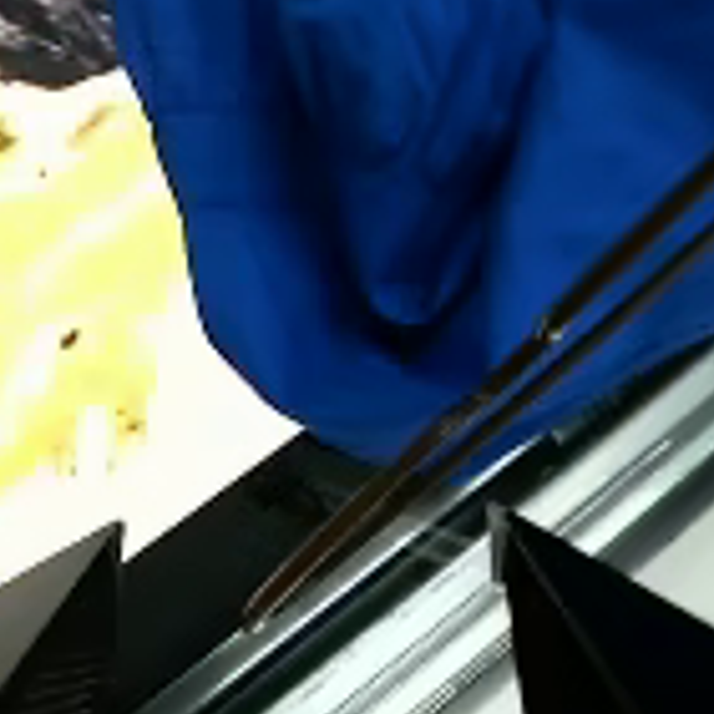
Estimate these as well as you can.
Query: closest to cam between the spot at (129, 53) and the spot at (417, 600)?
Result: the spot at (129, 53)
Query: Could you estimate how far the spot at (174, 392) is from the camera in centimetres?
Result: 36.8 cm
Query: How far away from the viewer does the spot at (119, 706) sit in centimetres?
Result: 36.5 cm
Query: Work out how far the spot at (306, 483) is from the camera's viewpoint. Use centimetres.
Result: 38.8 cm
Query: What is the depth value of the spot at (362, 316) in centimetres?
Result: 35.9 cm
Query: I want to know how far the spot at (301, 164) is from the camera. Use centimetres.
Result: 34.1 cm
